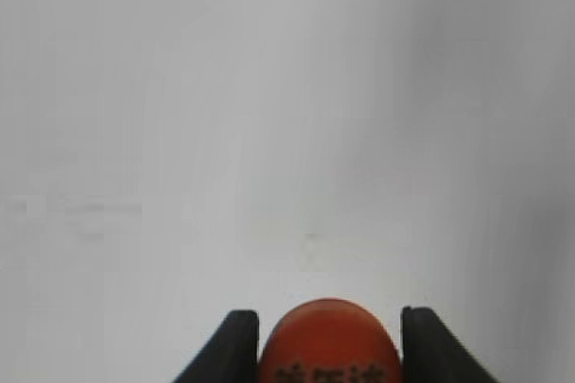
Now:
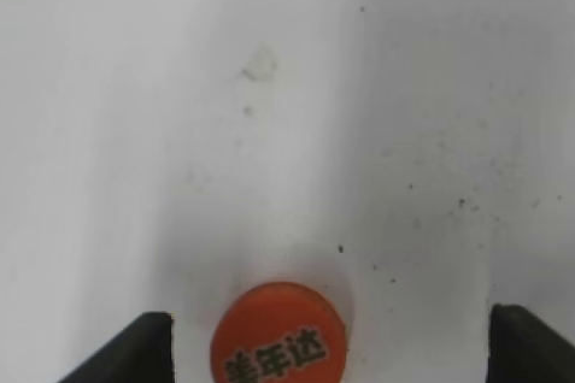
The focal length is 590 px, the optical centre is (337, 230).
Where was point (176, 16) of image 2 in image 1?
[265, 233]
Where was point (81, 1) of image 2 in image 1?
[217, 222]
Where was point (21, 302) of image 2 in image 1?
[174, 371]
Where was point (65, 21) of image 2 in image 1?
[208, 231]
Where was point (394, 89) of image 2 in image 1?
[374, 276]
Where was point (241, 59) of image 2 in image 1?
[297, 256]
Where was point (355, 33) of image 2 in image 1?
[355, 247]
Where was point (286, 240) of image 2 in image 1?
hidden
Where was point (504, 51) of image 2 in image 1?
[430, 262]
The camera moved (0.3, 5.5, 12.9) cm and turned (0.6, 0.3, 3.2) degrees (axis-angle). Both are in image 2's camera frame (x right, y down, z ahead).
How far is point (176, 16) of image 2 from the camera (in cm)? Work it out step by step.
Match in image 1: (265, 233)
Lens distortion: small
Corrected for the turn = (265, 233) rotated by (-0.6, -0.3, -3.2) degrees = (262, 243)
Parallax in y = 243 - 16 = 227 px
Pixels from centre = 243 - 230 = 13 px
Depth = (focal length · move down - pixels from centre · move ahead) / parallax = (590 · 5.5 - 13 · 12.9) / 227 = (3245 - 167.7) / 227 = 3077.3 / 227 = 13.6 cm
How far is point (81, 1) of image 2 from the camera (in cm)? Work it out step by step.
Match in image 1: (217, 222)
Lens distortion: small
Corrected for the turn = (217, 222) rotated by (-0.6, -0.3, -3.2) degrees = (214, 235)
Parallax in y = 235 - 1 = 234 px
Pixels from centre = 235 - 230 = 5 px
Depth = (focal length · move down - pixels from centre · move ahead) / parallax = (590 · 5.5 - 5 · 12.9) / 234 = (3245 - 64.5) / 234 = 3180.5 / 234 = 13.6 cm
